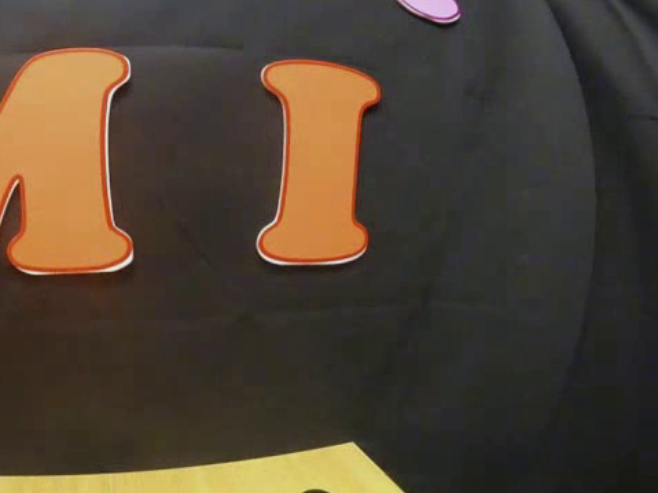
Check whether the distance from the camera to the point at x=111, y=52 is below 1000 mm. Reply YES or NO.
YES
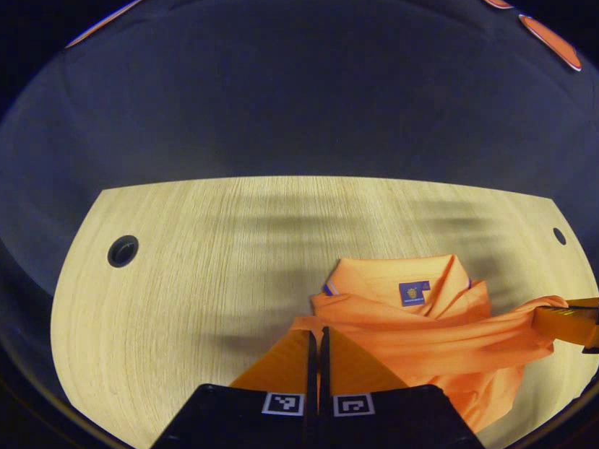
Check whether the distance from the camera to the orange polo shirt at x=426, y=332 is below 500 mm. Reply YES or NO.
YES
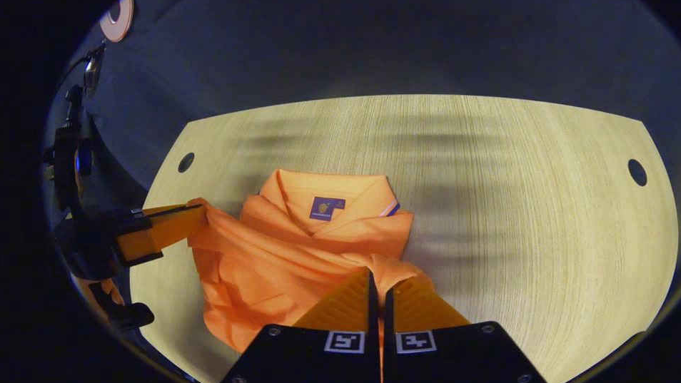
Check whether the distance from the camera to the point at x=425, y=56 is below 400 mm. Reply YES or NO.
YES
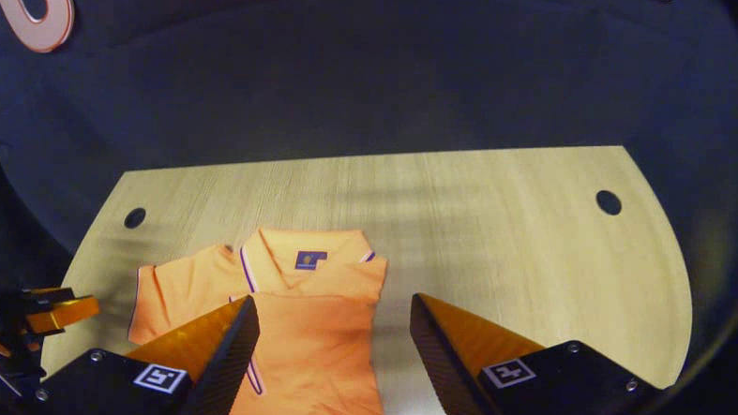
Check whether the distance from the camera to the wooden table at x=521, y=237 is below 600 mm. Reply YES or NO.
YES
